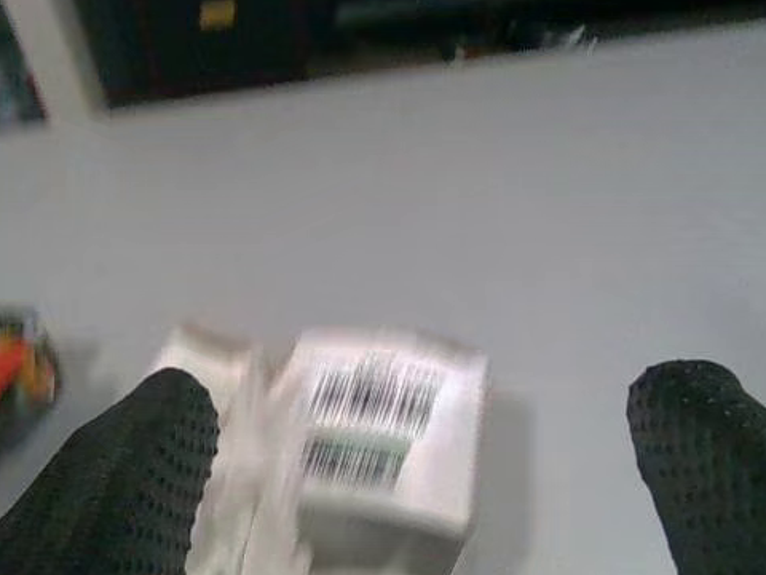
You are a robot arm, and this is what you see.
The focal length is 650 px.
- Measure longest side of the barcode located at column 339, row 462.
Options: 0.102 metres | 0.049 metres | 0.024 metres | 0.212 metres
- 0.024 metres
